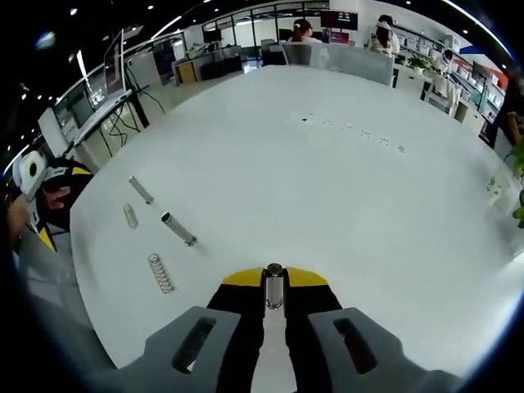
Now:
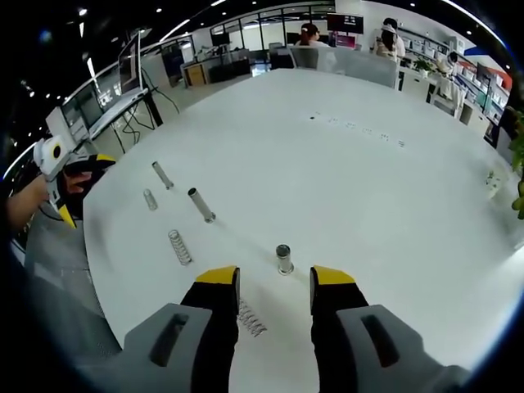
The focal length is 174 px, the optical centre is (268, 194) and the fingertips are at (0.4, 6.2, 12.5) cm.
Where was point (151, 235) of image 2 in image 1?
[132, 257]
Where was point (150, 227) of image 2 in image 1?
[131, 247]
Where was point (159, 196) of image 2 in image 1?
[139, 212]
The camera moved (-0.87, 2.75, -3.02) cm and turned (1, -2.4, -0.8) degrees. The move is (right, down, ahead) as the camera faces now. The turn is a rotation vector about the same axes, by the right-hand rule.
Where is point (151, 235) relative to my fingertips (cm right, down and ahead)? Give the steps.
In image 1: (132, 257)
Lens distortion: too large to triangulate
Depth ≈ 21.9 cm
Right of the camera ≈ -18.1 cm
Down from the camera ≈ 6.3 cm
From the fingertips = (right, down, depth) − fingertips = (-18.1, 6.3, 21.9) − (0.4, 6.2, 12.5) = (-18.5, 0.1, 9.4) cm
Would the fingertips close on that exact spot? no
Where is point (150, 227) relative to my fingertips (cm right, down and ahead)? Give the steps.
In image 1: (131, 247)
Lens distortion: too large to triangulate
Depth ≈ 23.0 cm
Right of the camera ≈ -19.0 cm
Down from the camera ≈ 5.3 cm
From the fingertips = (right, down, depth) − fingertips = (-19.0, 5.3, 23.0) − (0.4, 6.2, 12.5) = (-19.4, -0.9, 10.5) cm
Would the fingertips close on that exact spot? no
